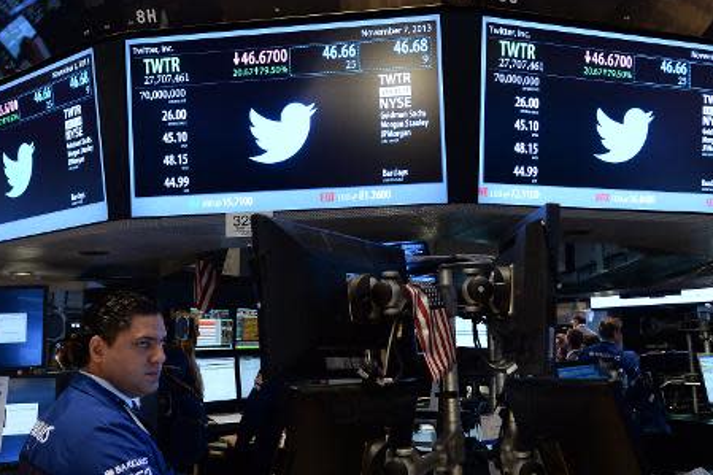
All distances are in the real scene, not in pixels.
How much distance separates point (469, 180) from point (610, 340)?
13.4 feet

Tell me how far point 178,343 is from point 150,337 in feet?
5.95

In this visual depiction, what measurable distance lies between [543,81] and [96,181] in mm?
1725

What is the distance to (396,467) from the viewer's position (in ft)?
5.65

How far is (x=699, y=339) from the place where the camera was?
8092mm

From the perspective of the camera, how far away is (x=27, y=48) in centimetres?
331

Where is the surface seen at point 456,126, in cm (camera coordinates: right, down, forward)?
(36, -39, 275)

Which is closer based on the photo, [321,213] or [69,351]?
[69,351]

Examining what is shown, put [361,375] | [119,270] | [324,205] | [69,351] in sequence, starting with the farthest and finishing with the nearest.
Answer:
[119,270] → [324,205] → [69,351] → [361,375]

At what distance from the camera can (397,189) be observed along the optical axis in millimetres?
2746

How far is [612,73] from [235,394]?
4.73 metres

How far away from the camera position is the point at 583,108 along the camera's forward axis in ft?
9.49

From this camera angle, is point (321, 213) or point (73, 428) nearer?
point (73, 428)

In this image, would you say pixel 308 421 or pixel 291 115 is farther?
pixel 291 115

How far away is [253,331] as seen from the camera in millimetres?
7085

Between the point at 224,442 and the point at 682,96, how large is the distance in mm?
3776

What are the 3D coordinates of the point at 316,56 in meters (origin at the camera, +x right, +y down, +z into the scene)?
(-0.14, -0.65, 2.82)

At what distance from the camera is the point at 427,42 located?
277cm

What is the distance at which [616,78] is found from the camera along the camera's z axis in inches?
115

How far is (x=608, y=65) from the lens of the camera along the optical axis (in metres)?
2.92

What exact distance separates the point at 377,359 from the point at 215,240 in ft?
4.61

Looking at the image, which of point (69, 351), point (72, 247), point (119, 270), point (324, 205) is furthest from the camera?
point (119, 270)

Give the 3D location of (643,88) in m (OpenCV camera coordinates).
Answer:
(1.12, -0.58, 2.96)
